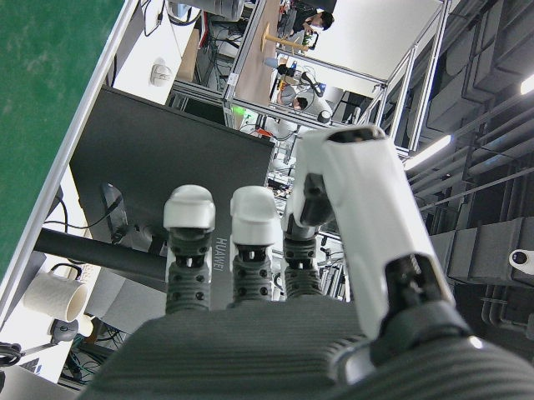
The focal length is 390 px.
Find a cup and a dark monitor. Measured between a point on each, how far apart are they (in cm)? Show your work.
Cup: at (52, 295), depth ≈ 78.6 cm
Dark monitor: at (142, 149), depth ≈ 54.7 cm
Gap in the image plane ≈ 37.1 cm
Depth gap = 78.6 - 54.7 = 23.9 cm
Distance = sqrt(gap in the image plane^2 + depth gap^2) = sqrt(37.1^2 + 23.9^2) = 44.1 cm
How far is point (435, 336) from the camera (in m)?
0.079
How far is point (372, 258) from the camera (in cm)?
9.1
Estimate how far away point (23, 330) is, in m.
0.826
